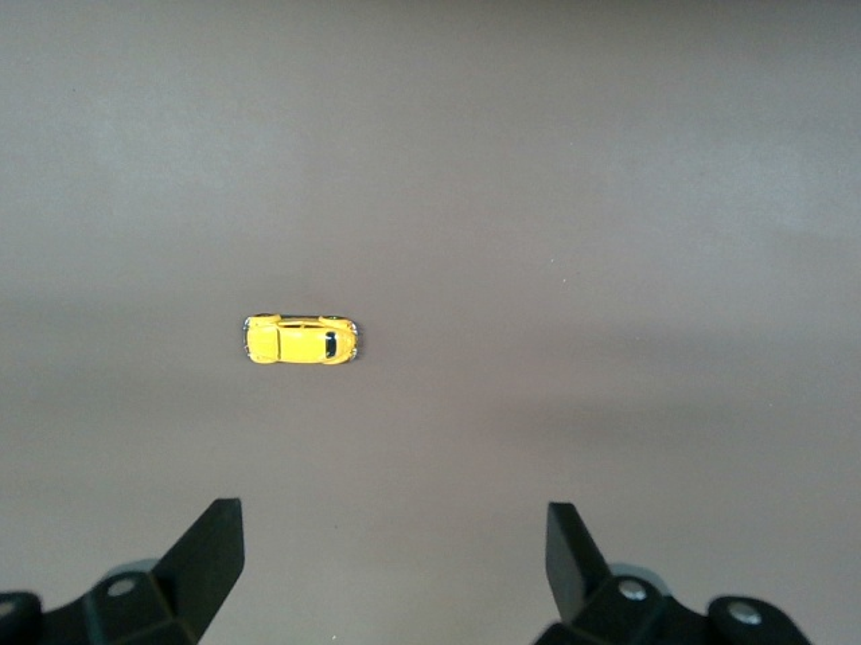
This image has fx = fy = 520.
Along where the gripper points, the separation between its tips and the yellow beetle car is thirty-four centimetres.
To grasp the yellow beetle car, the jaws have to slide left.
